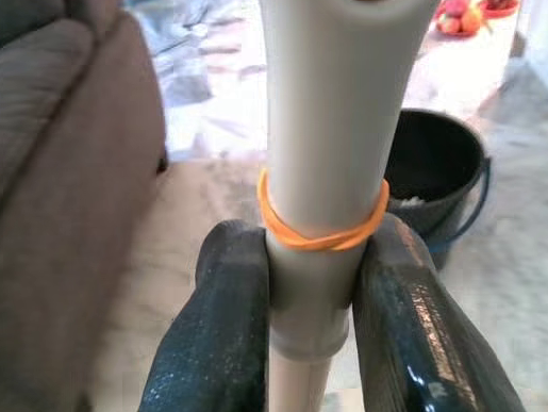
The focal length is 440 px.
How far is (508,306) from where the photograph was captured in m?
0.848

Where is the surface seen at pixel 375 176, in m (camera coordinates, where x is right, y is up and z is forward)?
(0.017, 0.005, 0.072)

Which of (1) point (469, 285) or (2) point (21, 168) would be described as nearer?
(2) point (21, 168)

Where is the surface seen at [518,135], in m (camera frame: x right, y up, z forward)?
(0.669, 0.192, 1.177)

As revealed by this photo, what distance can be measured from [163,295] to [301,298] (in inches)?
39.24

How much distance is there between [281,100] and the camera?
67 millimetres

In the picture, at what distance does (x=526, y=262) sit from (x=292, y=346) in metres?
0.962

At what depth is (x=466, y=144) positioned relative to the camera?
83.2 centimetres

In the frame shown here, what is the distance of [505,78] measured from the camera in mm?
1373

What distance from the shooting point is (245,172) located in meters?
1.292

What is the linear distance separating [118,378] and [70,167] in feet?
1.461

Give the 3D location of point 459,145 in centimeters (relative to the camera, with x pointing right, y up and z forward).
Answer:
(36.5, 12.0, 85.2)

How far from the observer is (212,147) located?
141.7 cm

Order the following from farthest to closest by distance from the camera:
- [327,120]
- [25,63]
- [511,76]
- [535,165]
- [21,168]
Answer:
[511,76], [535,165], [25,63], [21,168], [327,120]

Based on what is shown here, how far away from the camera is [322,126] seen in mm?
66

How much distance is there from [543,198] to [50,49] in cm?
111.6

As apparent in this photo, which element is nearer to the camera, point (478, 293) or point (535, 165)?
point (478, 293)

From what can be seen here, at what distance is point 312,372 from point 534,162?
119.1cm

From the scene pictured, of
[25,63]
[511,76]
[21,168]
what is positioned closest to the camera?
[21,168]

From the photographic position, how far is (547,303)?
2.749ft

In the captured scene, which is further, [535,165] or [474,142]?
[535,165]

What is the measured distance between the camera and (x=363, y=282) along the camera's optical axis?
0.269ft

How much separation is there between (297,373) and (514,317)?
871mm
